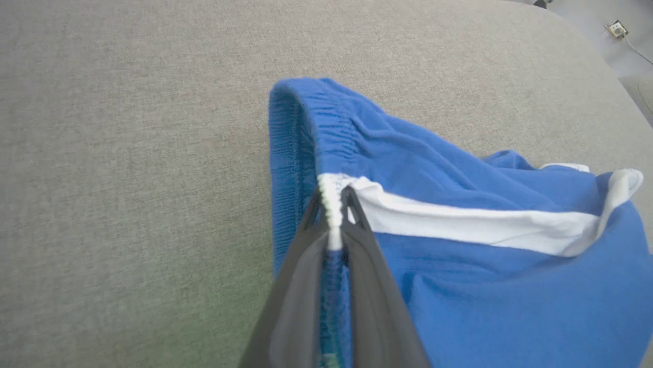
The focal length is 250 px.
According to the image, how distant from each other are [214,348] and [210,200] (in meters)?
0.068

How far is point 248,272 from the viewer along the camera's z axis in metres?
0.120

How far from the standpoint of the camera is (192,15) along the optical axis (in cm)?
17.6

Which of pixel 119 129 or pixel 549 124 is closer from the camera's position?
pixel 119 129

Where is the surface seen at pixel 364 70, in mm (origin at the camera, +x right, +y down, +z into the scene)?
(30, -81, 193)

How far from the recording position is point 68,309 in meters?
0.097

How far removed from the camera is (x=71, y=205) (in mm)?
111

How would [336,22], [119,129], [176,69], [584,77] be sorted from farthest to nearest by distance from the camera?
[584,77]
[336,22]
[176,69]
[119,129]

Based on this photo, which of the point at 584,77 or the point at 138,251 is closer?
the point at 138,251

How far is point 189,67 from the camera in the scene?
15.6cm

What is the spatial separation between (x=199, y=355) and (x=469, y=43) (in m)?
0.326

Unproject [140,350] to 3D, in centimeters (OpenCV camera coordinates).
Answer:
(-7.8, 7.4, 9.9)

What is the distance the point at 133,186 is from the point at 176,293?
0.185 ft

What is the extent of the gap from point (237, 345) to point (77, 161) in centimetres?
11.9

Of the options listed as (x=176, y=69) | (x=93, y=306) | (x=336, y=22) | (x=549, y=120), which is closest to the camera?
(x=93, y=306)

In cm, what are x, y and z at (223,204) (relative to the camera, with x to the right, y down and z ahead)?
(-5.3, 1.6, 12.8)

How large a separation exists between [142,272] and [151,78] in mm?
111

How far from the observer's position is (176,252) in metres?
0.115

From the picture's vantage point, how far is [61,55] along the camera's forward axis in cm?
13.9

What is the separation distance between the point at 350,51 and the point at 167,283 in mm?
195

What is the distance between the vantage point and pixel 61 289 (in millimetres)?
99

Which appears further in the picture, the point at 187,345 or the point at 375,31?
the point at 375,31

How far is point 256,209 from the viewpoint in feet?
0.431
